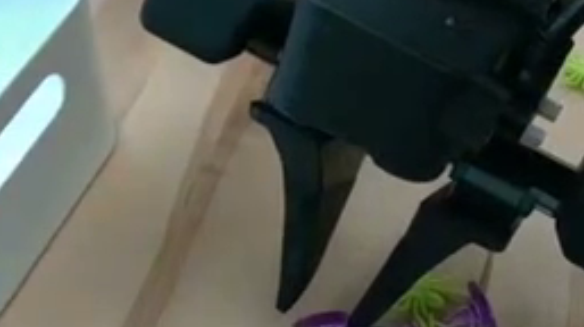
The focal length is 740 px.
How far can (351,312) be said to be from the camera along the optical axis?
25.7 centimetres

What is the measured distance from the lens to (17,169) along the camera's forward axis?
273 millimetres

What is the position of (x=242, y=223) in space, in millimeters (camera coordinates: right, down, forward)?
(-20, 26, 311)

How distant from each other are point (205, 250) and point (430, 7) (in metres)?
0.159

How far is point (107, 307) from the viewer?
0.956 ft

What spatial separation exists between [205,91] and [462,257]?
144 mm

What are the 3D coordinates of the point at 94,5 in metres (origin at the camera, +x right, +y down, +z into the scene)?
(-0.098, -0.078, 0.395)

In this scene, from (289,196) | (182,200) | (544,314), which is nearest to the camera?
(289,196)

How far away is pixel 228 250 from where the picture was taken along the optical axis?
0.303m

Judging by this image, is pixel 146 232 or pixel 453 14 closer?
pixel 453 14

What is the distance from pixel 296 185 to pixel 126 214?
9.8 centimetres

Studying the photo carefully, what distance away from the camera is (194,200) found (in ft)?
1.046

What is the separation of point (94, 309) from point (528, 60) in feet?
0.626

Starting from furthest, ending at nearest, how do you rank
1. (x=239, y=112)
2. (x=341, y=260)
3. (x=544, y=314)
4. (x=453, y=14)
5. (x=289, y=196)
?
(x=239, y=112) → (x=341, y=260) → (x=544, y=314) → (x=289, y=196) → (x=453, y=14)

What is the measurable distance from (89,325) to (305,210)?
100 millimetres

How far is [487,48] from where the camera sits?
0.556ft

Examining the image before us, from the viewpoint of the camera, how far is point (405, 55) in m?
0.168

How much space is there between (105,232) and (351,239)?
0.329 feet

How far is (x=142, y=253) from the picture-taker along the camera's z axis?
30.5 cm

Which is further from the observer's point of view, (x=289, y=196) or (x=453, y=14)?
(x=289, y=196)

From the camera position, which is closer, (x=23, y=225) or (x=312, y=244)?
(x=312, y=244)

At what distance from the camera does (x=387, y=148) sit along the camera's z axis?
0.180 m

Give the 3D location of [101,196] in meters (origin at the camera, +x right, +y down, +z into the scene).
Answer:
(-0.079, 0.015, 0.323)
